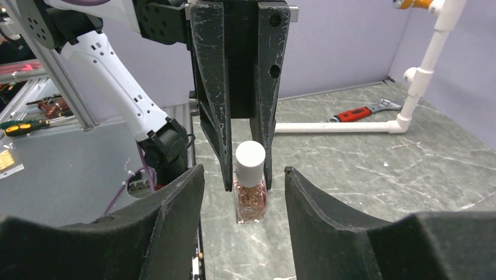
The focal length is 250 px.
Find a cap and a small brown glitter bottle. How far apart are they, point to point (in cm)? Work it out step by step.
Cap: at (250, 151), depth ≈ 13.4 cm
Small brown glitter bottle: at (248, 180), depth ≈ 14.4 cm
Offset in the image plane ≈ 1.7 cm
Depth offset = 14.4 − 13.4 = 1.0 cm
Distance = √(offset in the image plane² + depth offset²) = √(1.7² + 1.0²) = 2.0 cm
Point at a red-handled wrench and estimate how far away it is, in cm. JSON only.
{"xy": [354, 115], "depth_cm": 71.2}
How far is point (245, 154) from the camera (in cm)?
13.3
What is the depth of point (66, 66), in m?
0.64
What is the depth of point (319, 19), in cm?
72.1
